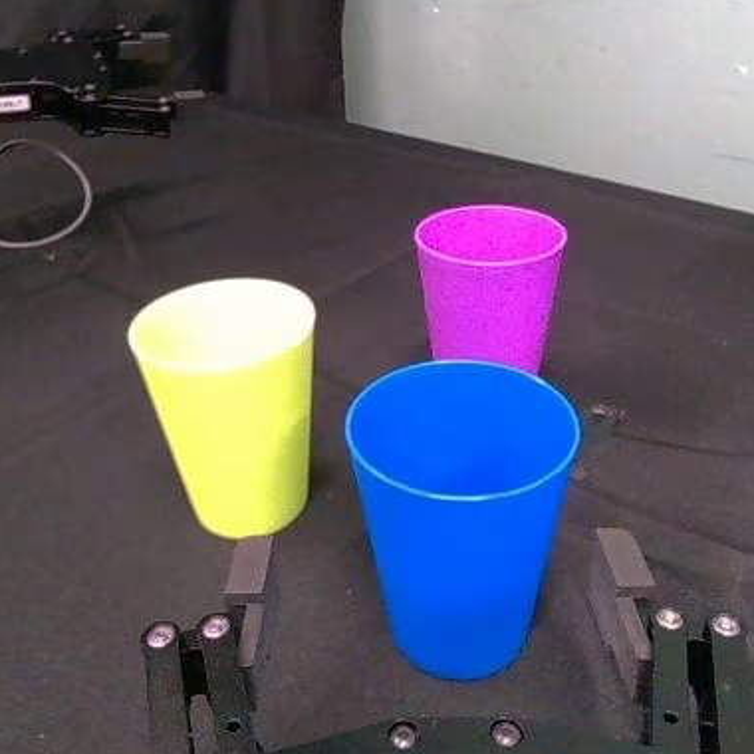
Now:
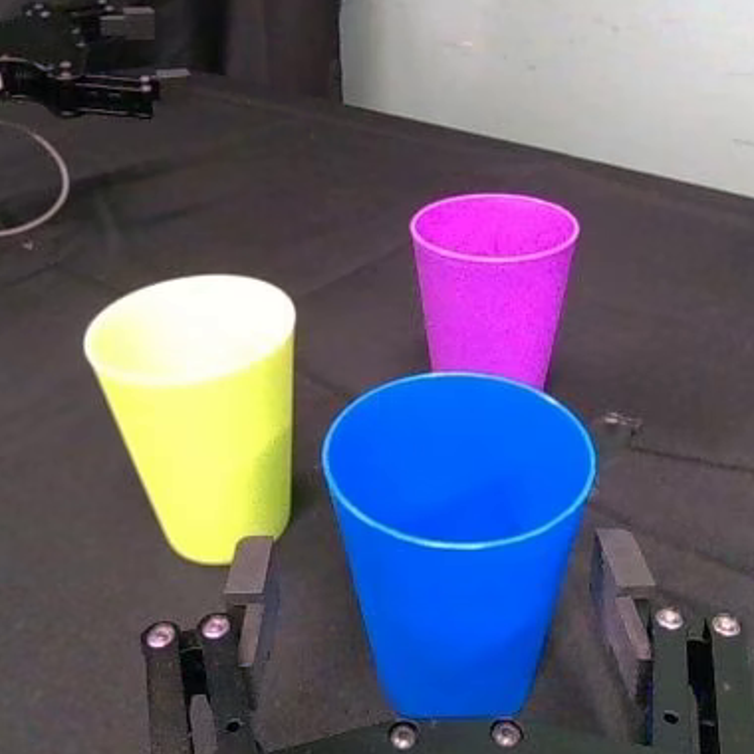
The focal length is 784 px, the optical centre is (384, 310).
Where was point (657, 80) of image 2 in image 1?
[643, 97]
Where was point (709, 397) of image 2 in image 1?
[687, 390]
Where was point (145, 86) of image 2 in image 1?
[164, 106]
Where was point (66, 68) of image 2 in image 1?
[90, 90]
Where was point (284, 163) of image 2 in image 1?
[289, 178]
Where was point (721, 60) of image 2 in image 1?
[703, 79]
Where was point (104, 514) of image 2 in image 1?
[138, 497]
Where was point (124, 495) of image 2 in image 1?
[155, 479]
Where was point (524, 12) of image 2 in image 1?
[516, 33]
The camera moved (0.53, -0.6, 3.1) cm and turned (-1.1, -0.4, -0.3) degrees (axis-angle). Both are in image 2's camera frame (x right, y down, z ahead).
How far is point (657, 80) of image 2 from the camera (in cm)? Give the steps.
In image 1: (643, 97)
Lens distortion: small
Without the rotation = (643, 97) rotated by (1.1, 0.4, 0.3) degrees = (652, 82)
Shift in x = 652 - 657 = -5 px, too small to triangulate
Estimated depth: about 80.3 cm
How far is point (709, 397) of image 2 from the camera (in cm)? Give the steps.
In image 1: (687, 390)
Lens distortion: small
Without the rotation = (687, 390) rotated by (1.1, 0.4, 0.3) degrees = (692, 377)
Shift in y = 377 - 397 = -20 px
Pixels from centre = 377 - 310 = 67 px
Depth = (focal length * move down - pixels from centre * move ahead) / shift = (784 * (-0.6) - 67 * 3.1) / (-20) = (-470.4 - 207.7) / (-20) = -678.1 / (-20) = 33.9 cm
